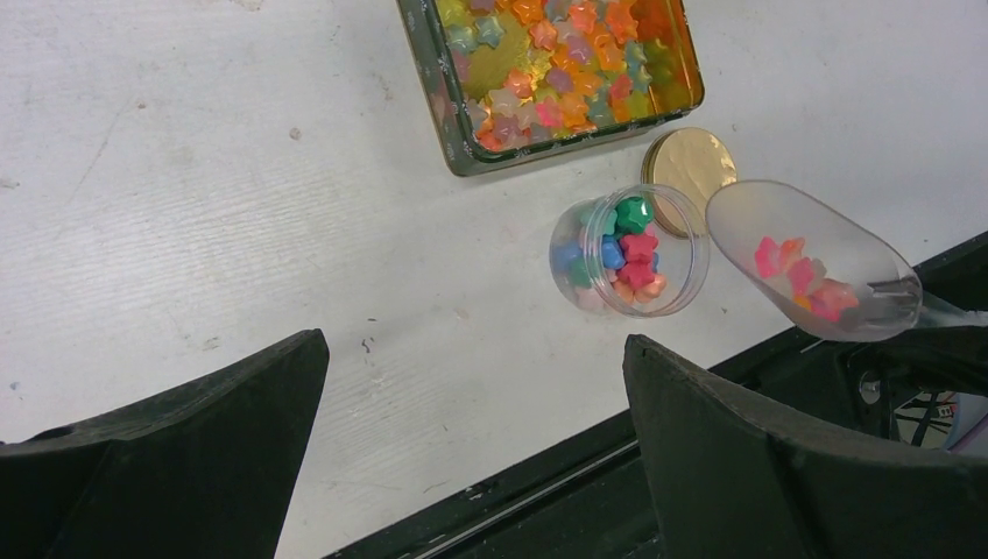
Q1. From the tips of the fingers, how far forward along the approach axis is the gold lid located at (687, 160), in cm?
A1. about 23.3 centimetres

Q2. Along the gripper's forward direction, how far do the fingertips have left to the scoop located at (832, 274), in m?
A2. about 0.084 metres

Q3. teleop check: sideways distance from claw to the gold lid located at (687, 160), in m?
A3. right: 0.151 metres

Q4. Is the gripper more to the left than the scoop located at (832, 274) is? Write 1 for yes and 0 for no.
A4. 1

